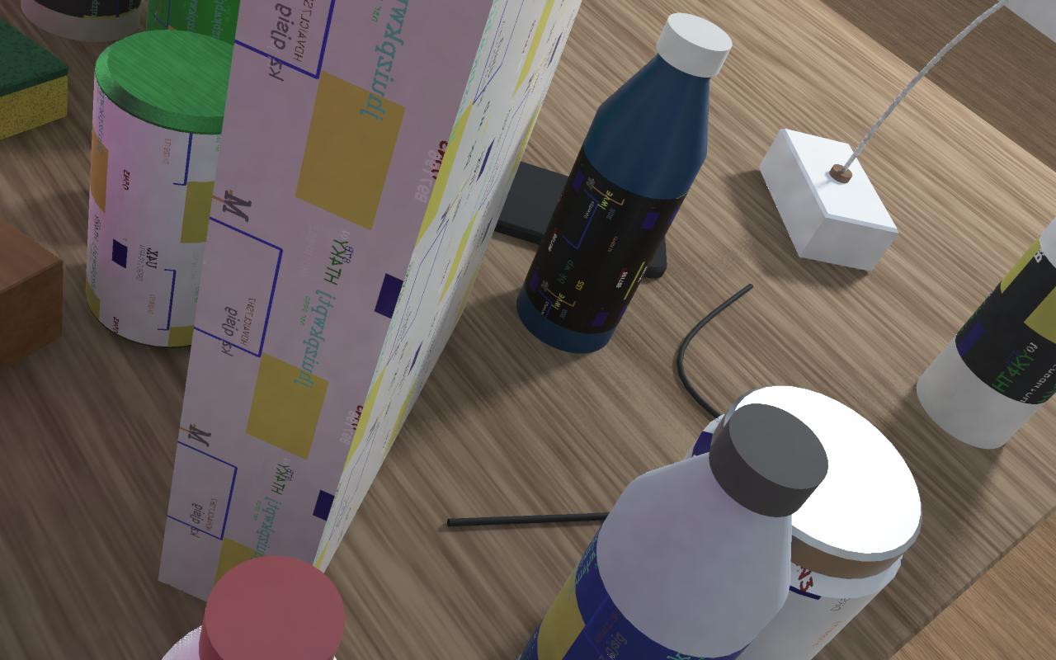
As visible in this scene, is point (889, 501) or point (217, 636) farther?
point (889, 501)

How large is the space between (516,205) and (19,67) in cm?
26.7

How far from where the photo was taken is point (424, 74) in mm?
215

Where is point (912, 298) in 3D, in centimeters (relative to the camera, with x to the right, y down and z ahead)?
(25.7, -2.1, 67.6)

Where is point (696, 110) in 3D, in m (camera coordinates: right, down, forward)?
(0.074, -0.096, 0.444)

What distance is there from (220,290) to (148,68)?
150 mm

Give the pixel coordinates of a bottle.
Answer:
[624, 190]

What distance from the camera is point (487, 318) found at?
525 millimetres

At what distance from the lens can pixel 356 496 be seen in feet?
1.26

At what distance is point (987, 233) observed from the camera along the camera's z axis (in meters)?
0.78

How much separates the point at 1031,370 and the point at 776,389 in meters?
0.23

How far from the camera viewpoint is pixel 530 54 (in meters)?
0.31

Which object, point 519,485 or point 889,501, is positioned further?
point 519,485

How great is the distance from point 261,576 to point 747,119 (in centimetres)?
64.8

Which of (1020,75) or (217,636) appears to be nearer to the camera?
(217,636)

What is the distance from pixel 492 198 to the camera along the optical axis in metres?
0.40

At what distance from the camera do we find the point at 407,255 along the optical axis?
0.25 m

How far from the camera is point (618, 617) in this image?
11.96 inches
